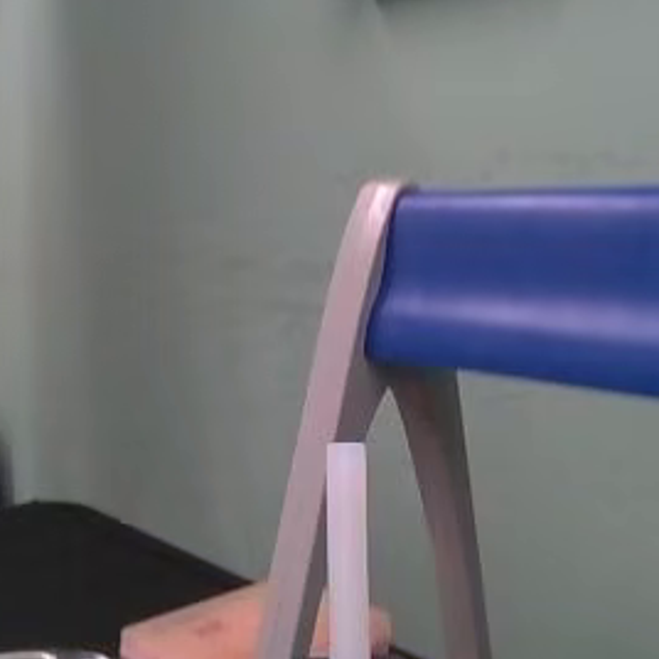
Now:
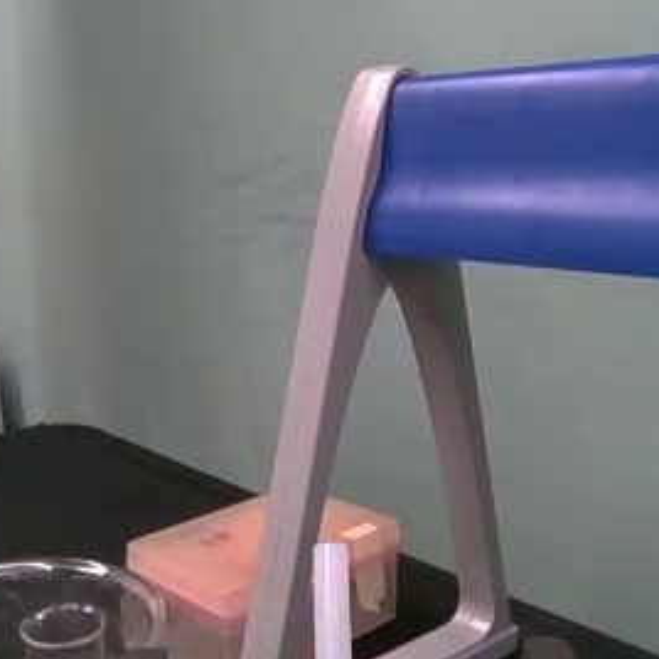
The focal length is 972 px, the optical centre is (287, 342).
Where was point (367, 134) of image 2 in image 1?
[371, 245]
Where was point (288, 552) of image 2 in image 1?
[283, 649]
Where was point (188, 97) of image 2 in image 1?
[191, 182]
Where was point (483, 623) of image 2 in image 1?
out of view
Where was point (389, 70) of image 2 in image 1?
[393, 183]
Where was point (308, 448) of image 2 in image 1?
[306, 546]
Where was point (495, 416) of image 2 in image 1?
[486, 508]
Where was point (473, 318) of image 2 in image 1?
[466, 409]
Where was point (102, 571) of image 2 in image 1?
out of view
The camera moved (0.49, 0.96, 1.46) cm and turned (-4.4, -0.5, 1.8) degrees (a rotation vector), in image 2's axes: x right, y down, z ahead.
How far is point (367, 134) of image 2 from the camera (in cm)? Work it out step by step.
Match in image 1: (371, 245)
Lens distortion: small
Corrected for the turn = (371, 245) rotated by (4.4, 0.5, -1.8) degrees = (376, 166)
Shift in y = 166 - 134 = 32 px
Pixels from centre = 166 - 342 = -176 px
Depth = (focal length · move down - pixels from centre · move ahead) / shift = (972 · 0.96 - (-176) · 1.46) / 32 = (933.12 - (-256.96)) / 32 = 1190.08 / 32 = 37.2 cm
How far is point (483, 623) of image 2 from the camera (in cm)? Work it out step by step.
Match in image 1: out of view, so can't triangulate
Estimated depth ≈ 46.3 cm
